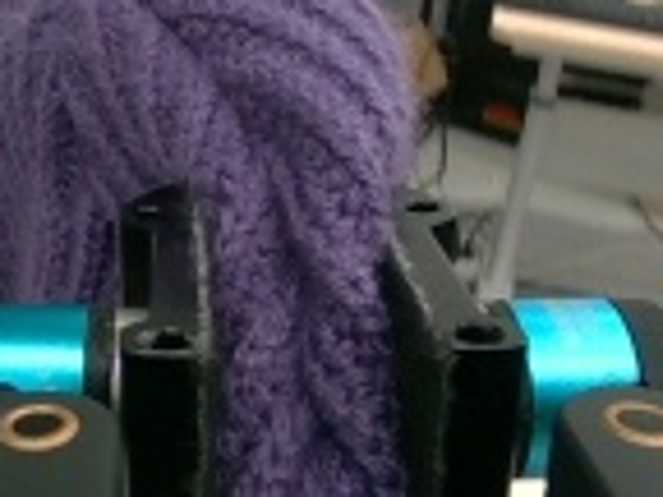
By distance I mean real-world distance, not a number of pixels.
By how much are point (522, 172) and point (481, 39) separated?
1.107m

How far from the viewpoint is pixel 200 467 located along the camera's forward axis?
81 millimetres

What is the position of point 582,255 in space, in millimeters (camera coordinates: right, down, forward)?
(565, 14, 2419)

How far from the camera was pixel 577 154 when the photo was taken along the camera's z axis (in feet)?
6.263

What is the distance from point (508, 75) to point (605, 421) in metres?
2.940

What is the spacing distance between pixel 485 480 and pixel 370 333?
17mm

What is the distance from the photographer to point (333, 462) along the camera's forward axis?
0.299ft

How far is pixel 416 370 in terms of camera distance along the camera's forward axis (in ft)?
0.292

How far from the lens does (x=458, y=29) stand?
9.616 ft

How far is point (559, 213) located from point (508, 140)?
47.0cm

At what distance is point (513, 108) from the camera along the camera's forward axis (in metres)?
2.992

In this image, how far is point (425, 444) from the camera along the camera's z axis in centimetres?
8.7

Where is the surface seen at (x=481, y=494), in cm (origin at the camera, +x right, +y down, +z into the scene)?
(1.2, 2.1, 8.7)

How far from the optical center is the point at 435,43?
9.754ft

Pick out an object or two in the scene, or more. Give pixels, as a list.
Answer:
- beanie [168,71]
